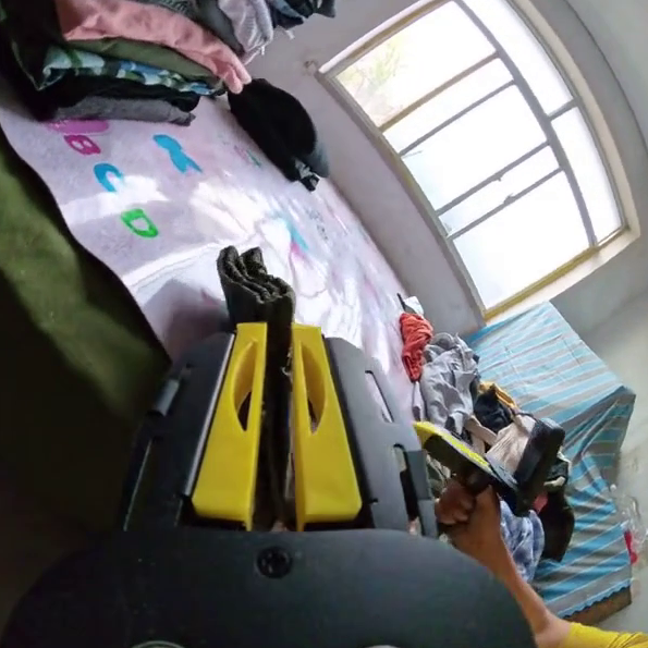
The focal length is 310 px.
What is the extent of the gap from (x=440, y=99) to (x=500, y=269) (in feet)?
4.944

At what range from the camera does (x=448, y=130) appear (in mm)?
2149

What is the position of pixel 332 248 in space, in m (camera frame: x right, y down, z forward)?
(0.034, -0.262, 1.068)

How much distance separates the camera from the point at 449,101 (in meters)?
2.042

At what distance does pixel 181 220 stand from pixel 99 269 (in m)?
0.178

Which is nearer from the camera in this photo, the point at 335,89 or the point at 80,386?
the point at 80,386

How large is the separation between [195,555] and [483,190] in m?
2.890

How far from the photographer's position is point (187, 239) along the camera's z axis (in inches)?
14.27

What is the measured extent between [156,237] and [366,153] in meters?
2.401

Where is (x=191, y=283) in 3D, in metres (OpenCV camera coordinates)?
(-0.149, -0.047, 0.323)

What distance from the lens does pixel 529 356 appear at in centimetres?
202.2

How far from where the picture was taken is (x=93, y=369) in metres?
0.186

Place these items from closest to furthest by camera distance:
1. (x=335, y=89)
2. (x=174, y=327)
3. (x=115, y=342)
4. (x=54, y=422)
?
1. (x=54, y=422)
2. (x=115, y=342)
3. (x=174, y=327)
4. (x=335, y=89)

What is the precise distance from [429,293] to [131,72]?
2.618 metres

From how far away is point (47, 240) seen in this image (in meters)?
0.183

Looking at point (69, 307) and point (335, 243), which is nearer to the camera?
point (69, 307)

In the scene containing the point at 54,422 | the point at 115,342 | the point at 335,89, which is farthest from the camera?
the point at 335,89

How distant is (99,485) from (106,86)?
44.1cm

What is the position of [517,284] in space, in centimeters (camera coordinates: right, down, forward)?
(181.0, -36.0, 259.3)

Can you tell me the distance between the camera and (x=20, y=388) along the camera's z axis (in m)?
0.141

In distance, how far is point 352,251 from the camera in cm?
137.0

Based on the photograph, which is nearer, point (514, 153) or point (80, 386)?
point (80, 386)

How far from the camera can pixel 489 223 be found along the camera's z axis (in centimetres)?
242.0
